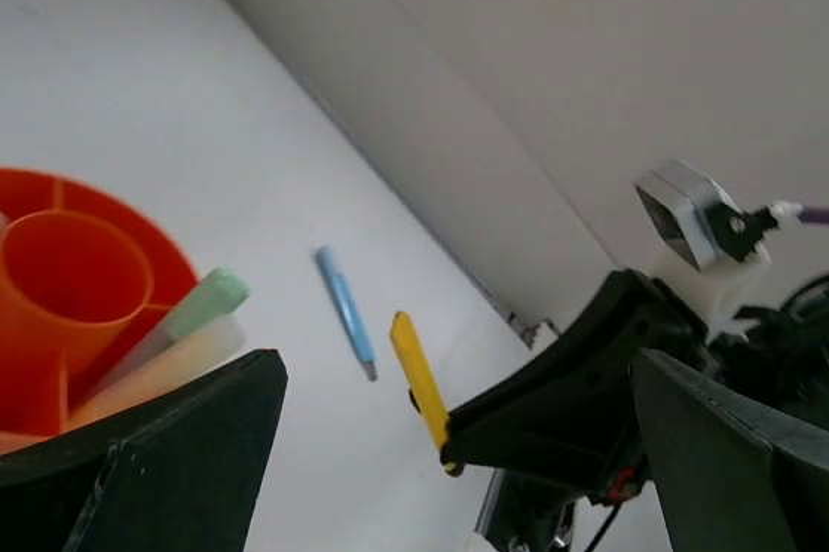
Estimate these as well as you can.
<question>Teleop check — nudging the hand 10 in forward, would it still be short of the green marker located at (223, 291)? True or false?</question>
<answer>false</answer>
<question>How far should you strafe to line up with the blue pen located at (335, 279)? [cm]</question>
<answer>left: 13.3 cm</answer>
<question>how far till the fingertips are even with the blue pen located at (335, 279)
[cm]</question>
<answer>28.7 cm</answer>
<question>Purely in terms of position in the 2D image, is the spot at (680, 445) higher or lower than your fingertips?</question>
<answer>lower</answer>
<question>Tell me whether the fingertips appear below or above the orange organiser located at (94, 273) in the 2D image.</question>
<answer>below</answer>
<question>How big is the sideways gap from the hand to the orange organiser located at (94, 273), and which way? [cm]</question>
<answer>left: 19.1 cm</answer>
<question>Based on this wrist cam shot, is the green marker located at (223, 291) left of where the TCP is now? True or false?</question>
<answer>true</answer>
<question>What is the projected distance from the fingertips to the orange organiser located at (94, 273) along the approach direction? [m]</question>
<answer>0.114 m</answer>
